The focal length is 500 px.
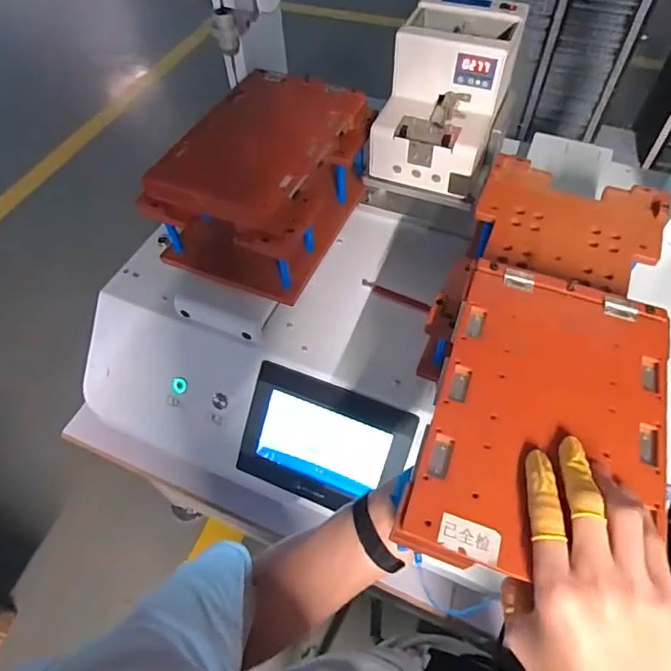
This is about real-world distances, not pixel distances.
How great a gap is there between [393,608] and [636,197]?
0.909 m

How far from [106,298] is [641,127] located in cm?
161.9

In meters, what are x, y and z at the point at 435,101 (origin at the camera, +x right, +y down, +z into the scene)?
(0.121, -0.283, 0.596)

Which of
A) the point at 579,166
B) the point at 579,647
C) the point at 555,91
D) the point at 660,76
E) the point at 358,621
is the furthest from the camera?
the point at 660,76

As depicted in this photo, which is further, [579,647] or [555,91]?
[555,91]

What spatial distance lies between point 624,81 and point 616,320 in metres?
1.472

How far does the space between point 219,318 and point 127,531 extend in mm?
767

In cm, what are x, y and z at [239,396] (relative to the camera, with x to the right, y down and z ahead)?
(-12.1, 7.6, 62.7)

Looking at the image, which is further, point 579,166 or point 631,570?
point 579,166

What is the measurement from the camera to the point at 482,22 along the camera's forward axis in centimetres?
58.1

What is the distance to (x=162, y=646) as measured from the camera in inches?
9.19

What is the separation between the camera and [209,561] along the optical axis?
0.351 metres

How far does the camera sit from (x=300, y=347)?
0.610 m

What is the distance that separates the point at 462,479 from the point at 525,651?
0.107 metres

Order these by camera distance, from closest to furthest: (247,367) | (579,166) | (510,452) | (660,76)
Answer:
(510,452) < (247,367) < (579,166) < (660,76)

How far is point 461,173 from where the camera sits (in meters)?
0.579

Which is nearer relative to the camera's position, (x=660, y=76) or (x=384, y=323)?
(x=384, y=323)

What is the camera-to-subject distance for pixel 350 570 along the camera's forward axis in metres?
0.392

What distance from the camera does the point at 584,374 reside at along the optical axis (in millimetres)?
383

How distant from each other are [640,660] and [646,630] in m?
0.015

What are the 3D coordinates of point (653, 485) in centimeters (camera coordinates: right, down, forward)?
(21.4, 10.1, 33.4)

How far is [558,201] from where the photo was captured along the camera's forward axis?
0.555 m

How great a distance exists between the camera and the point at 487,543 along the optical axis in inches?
12.43
